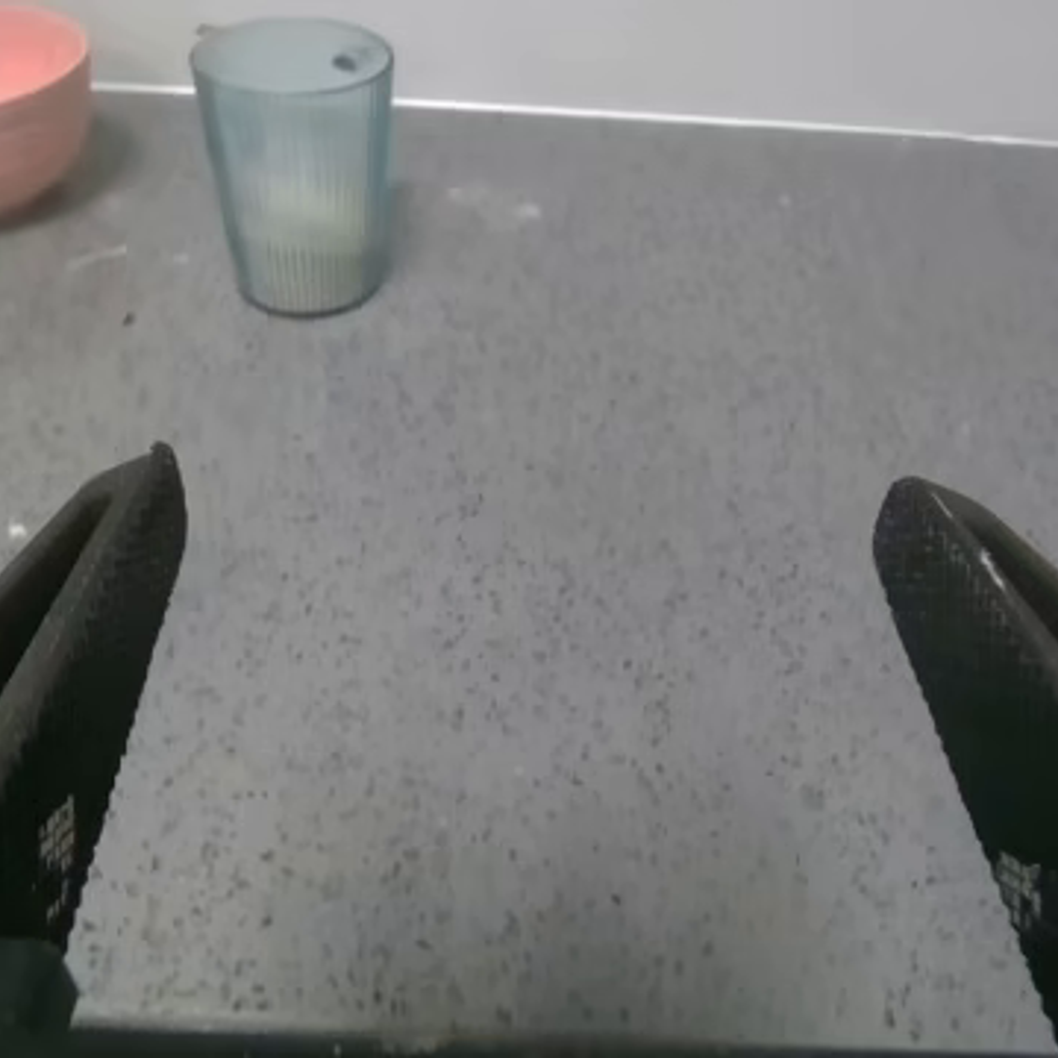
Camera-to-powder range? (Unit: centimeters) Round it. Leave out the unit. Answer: 40
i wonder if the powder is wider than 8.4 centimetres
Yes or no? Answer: no
